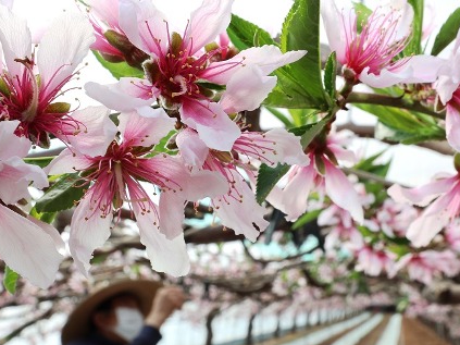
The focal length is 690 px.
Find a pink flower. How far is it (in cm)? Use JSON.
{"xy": [126, 186], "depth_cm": 15.5}
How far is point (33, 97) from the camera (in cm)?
14.1
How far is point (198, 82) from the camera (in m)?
0.145
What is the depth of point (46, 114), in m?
0.144
